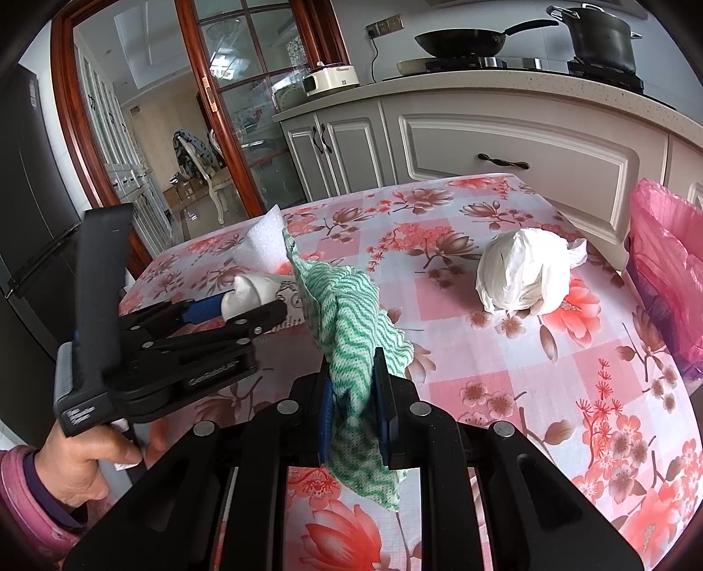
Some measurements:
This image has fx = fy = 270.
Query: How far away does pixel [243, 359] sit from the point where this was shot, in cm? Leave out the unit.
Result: 13.3
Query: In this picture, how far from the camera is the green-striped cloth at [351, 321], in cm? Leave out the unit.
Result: 10.6
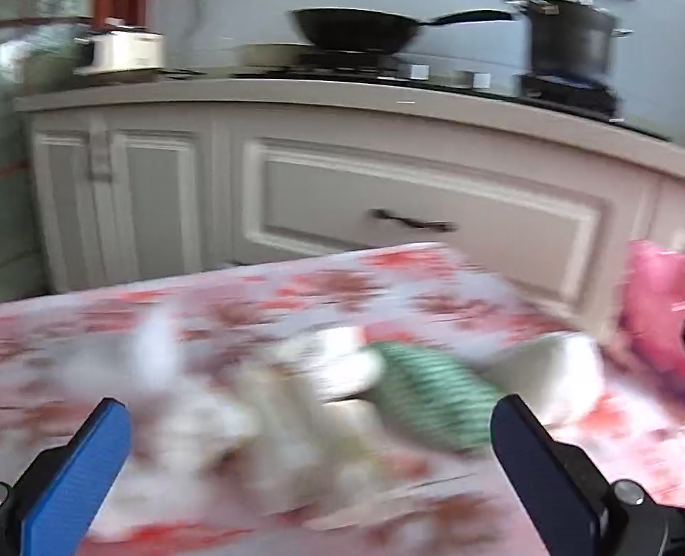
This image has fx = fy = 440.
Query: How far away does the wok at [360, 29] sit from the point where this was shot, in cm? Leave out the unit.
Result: 78.7
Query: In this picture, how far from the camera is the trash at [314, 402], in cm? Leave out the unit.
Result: 22.8
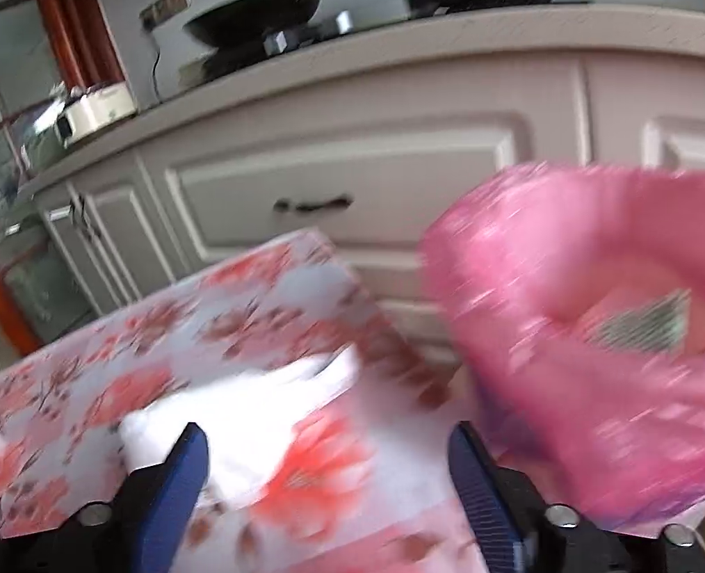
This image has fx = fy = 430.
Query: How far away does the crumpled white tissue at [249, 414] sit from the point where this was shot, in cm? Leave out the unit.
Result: 19.8
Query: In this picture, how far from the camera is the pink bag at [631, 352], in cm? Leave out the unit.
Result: 12.8
